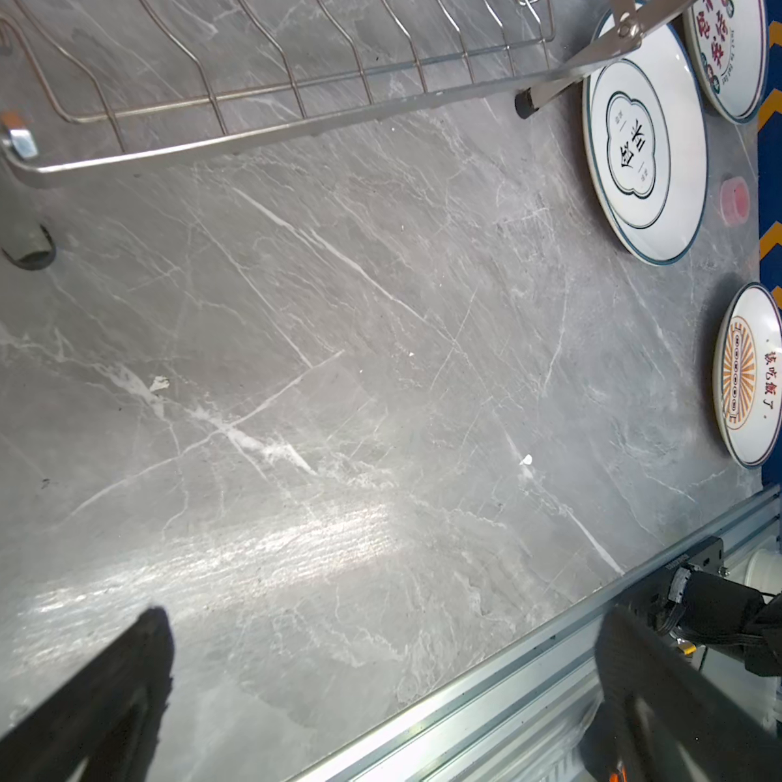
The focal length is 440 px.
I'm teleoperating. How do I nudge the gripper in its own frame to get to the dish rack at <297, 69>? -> 4.3 centimetres left, 12.1 centimetres up and 20.5 centimetres forward
